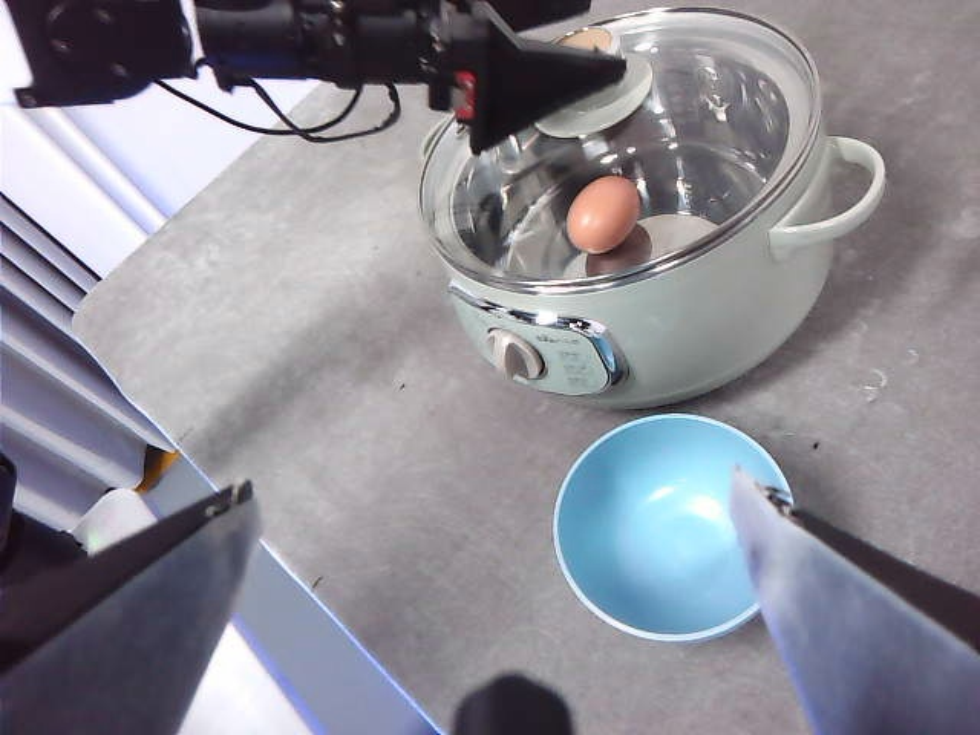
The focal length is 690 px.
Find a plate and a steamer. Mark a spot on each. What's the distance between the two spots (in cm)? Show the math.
Plate: pixel (653, 530), depth ≈ 39.2 cm
Steamer: pixel (689, 336), depth ≈ 37.1 cm
Difference across the image ≈ 11.1 cm
Depth difference = 39.2 − 37.1 = 2.1 cm
Total distance = √(difference across the image² + depth difference²) = √(11.1² + 2.1²) = 11.3 cm
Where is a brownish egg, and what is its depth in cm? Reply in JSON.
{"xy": [604, 213], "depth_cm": 45.1}
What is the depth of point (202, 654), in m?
0.11
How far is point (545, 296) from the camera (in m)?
0.36
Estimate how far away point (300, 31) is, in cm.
33.2
